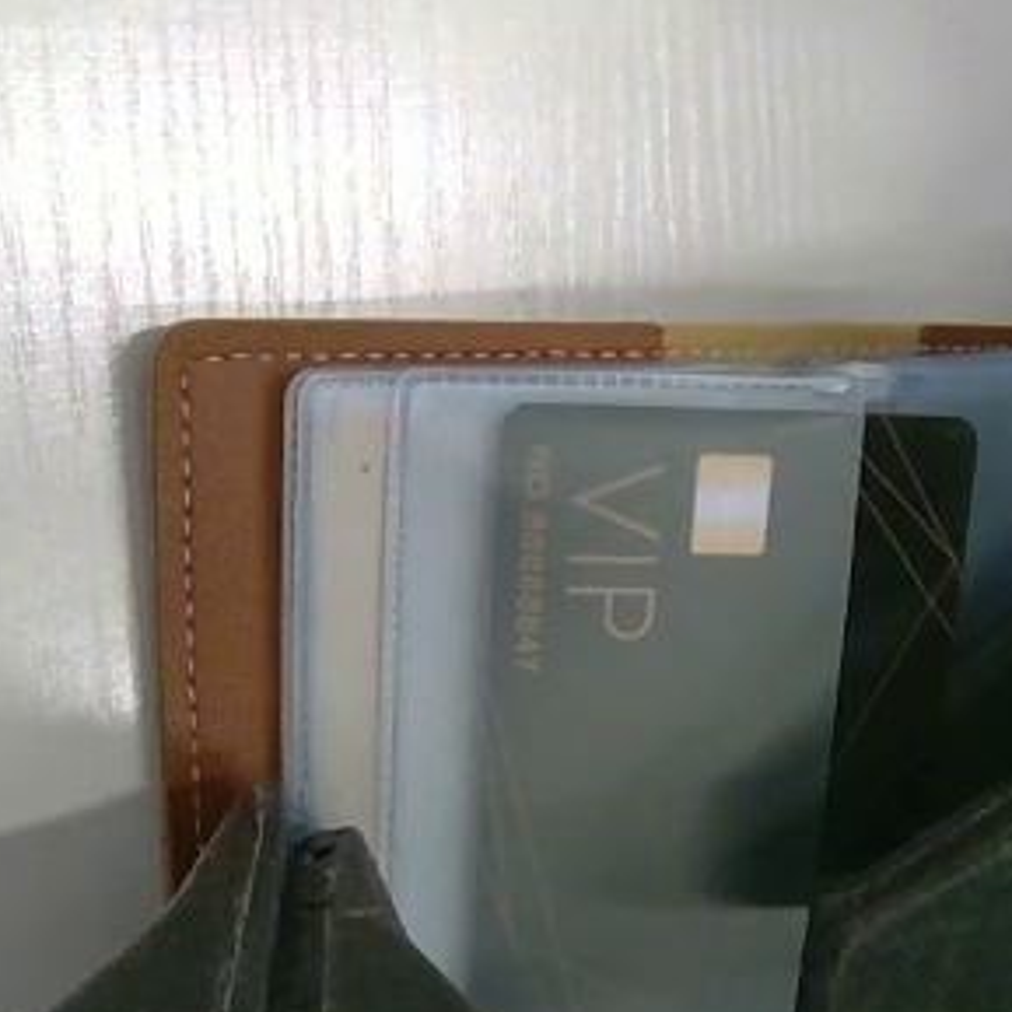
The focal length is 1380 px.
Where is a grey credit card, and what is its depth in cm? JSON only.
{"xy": [670, 537], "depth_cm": 14.4}
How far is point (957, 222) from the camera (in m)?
0.19
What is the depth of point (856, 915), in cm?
13.7
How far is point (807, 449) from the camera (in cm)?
14.4
